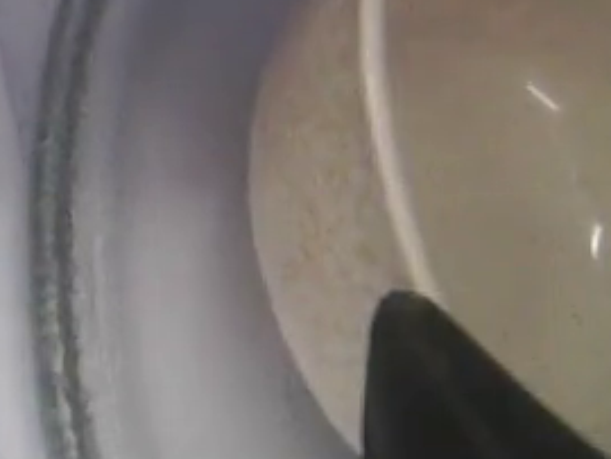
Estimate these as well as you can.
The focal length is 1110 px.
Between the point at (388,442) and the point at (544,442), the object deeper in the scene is the point at (388,442).
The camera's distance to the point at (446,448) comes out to 0.100 m.
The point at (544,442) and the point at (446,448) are 0.009 m apart.
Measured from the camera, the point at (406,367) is 0.110 m away.
